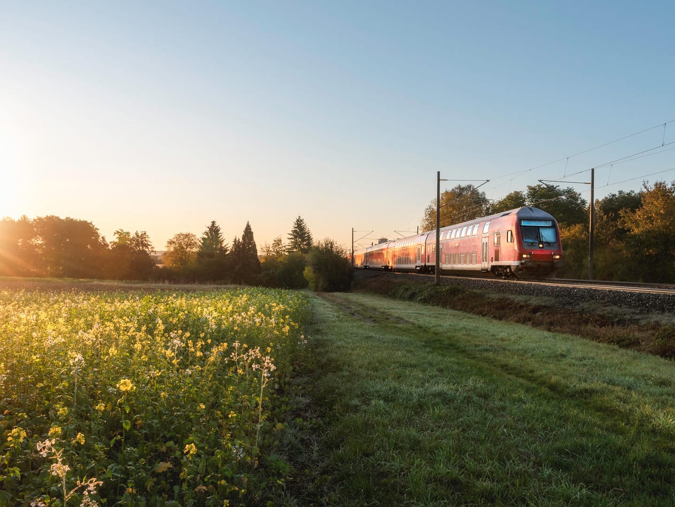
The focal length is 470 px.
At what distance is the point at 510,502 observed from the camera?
13.4 feet

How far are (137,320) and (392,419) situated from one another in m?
5.12

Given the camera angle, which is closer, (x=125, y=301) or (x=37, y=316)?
(x=37, y=316)

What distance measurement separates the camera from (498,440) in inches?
208

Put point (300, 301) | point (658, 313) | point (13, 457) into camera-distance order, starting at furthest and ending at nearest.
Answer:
point (300, 301), point (658, 313), point (13, 457)

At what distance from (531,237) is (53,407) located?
23.0m

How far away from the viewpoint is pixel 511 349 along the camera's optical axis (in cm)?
1122

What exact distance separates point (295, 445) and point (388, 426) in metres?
1.16

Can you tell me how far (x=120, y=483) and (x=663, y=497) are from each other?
4.55 metres

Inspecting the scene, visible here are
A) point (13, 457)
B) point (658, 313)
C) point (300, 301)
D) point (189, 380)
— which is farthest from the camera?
point (300, 301)

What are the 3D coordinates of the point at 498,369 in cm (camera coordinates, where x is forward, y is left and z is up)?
(931, -321, -231)

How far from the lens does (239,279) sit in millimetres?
79787

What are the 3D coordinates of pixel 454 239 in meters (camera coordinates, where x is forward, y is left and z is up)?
(33.33, -8.35, 1.01)

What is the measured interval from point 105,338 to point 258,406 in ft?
7.76

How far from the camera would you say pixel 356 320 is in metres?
17.9

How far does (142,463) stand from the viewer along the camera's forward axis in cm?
347

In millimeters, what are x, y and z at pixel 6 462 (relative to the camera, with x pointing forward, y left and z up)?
(3067, 2150, -1355)

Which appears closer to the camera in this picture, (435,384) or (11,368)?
(11,368)

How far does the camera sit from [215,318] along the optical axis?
28.8 ft

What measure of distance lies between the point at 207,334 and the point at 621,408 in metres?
6.38

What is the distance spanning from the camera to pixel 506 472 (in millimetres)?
4519

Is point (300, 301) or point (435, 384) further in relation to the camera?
point (300, 301)

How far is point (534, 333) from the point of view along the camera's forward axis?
45.4ft
